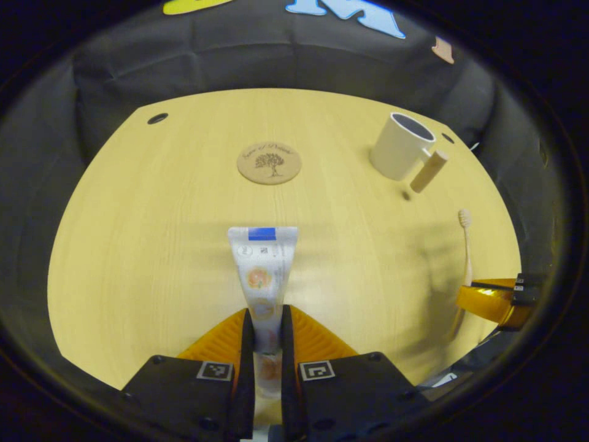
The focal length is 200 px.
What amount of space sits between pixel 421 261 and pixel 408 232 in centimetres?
5.1

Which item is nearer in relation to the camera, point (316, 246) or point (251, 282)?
point (251, 282)

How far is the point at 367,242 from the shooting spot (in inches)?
9.22

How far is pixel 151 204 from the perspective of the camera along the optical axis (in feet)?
0.718

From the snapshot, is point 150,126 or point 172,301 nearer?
point 172,301

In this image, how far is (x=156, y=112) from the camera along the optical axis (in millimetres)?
379

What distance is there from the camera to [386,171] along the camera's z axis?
1.003 feet

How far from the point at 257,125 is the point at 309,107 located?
0.176 m

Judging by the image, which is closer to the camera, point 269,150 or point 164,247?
point 164,247

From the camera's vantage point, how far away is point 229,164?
27.4cm

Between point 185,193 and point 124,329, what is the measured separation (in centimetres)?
22.2

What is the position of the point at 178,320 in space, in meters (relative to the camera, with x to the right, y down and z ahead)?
(-0.116, 0.117, 0.153)

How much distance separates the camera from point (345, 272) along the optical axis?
0.211 m

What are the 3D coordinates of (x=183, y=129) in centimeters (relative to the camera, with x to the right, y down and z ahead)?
(-23.0, -22.9, 33.0)

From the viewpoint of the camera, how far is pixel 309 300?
189 mm

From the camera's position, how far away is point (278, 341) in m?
0.102

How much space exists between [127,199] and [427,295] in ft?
1.538

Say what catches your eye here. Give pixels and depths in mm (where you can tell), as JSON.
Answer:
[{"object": "toothpaste", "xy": [261, 271]}, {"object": "counter", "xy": [132, 258], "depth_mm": 177}]
